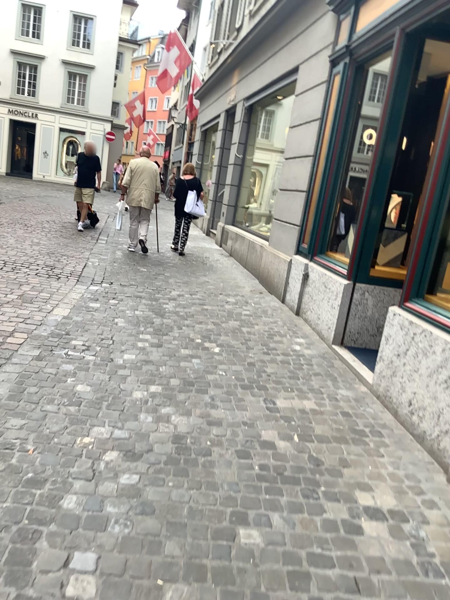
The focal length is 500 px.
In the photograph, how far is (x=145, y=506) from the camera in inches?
81.7

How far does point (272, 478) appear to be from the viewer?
7.90 ft

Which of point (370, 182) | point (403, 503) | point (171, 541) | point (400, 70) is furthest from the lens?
point (370, 182)

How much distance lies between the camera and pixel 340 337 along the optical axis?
4523 millimetres

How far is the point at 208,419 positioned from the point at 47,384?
1012 mm

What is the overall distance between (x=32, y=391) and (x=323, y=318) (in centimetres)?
299

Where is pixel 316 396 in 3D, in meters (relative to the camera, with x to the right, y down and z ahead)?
(0.64, 0.71, 3.45)

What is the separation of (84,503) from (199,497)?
1.60 feet

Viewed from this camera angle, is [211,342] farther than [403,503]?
Yes

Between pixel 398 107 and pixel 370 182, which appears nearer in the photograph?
pixel 398 107

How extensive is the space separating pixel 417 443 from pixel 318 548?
1248 millimetres

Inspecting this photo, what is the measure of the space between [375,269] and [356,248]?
11.5 inches

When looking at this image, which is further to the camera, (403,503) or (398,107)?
(398,107)

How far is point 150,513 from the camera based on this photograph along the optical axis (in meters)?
2.04

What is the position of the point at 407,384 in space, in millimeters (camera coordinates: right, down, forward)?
(1161, 575, 3146)

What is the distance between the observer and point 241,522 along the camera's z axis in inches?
81.2

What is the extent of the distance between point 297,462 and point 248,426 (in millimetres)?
395

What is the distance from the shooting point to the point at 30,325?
397 centimetres

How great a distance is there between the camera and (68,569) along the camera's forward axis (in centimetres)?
170

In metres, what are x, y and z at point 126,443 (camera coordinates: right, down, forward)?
(-0.49, 0.76, 2.52)

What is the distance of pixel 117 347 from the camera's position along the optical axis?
12.7 feet

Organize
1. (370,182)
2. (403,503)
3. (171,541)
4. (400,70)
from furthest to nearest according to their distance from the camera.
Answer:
(370,182)
(400,70)
(403,503)
(171,541)

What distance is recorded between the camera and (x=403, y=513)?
89.9 inches
